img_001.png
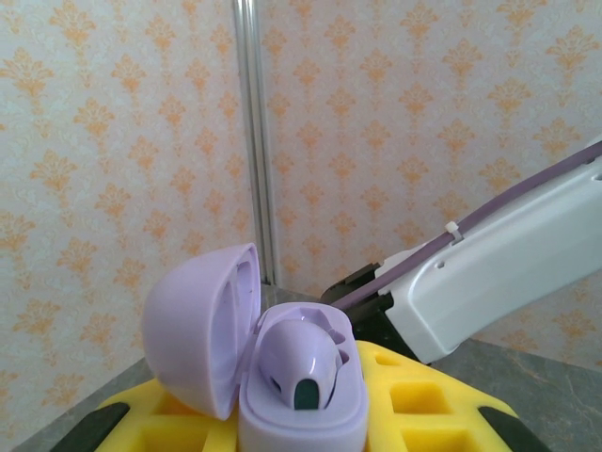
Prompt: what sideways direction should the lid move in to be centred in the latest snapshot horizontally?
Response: Right

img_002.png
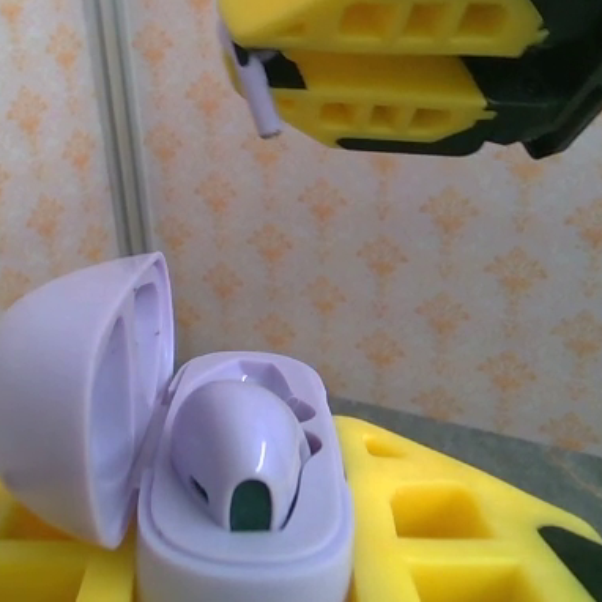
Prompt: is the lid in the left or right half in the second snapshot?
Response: Left

